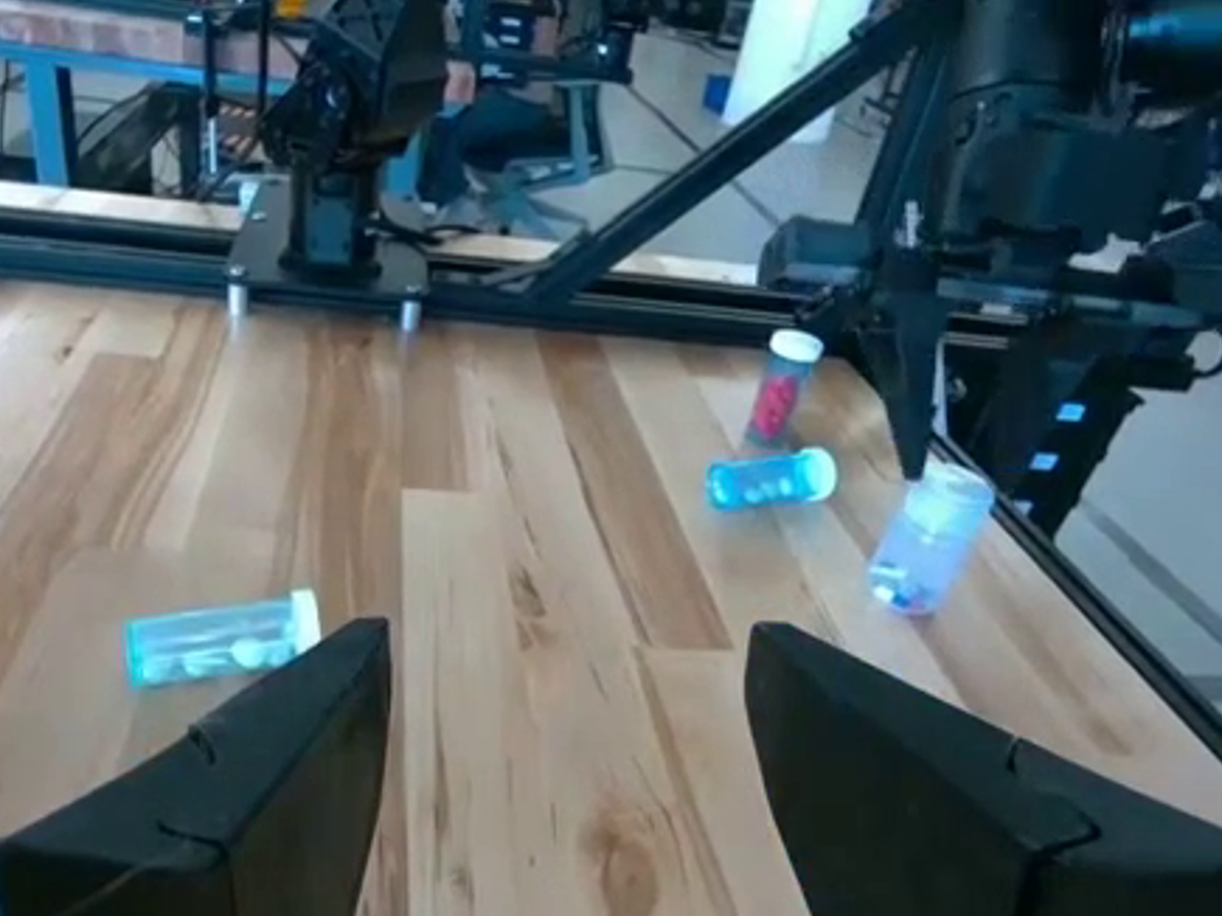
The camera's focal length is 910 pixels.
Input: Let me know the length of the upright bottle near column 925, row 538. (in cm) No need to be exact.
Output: about 7 cm
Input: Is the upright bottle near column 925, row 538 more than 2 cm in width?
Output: yes
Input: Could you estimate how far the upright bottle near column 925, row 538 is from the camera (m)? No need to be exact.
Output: about 0.38 m
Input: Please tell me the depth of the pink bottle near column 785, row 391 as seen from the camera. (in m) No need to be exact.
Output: about 0.50 m
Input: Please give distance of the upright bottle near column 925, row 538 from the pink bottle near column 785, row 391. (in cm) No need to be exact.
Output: about 14 cm
